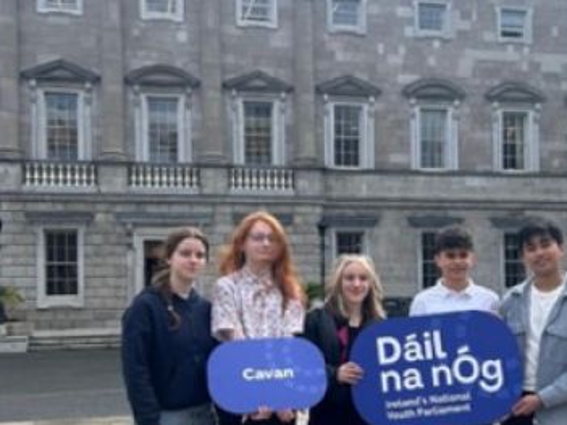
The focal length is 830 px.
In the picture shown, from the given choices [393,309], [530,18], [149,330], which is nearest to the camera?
[149,330]

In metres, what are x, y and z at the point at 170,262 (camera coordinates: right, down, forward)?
(-0.49, 0.22, 3.69)

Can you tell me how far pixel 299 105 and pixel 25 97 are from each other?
27.5 feet

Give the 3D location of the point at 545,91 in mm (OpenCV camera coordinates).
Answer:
(9356, -4338, 29275)

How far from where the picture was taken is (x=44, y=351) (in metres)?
23.4

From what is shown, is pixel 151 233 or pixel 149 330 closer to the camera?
pixel 149 330

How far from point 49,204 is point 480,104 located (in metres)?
14.6

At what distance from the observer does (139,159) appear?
1056 inches

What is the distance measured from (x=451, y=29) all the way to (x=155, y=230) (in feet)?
40.5

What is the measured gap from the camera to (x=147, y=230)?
85.1 feet

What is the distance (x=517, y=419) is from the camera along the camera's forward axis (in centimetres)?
381

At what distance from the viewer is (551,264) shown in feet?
12.7

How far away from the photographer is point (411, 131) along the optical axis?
28.3m

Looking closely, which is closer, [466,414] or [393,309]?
[466,414]

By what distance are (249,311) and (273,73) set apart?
961 inches

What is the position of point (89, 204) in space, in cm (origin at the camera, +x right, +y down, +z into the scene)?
(-575, -20, 2575)

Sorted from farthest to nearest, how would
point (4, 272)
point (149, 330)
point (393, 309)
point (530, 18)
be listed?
point (530, 18)
point (4, 272)
point (393, 309)
point (149, 330)

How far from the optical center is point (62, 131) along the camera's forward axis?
26767 millimetres

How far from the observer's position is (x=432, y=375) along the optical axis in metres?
3.86

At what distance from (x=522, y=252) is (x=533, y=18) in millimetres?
27614

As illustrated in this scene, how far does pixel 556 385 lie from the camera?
3.68 meters

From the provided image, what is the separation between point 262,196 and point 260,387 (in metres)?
23.2

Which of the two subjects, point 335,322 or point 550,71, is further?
point 550,71
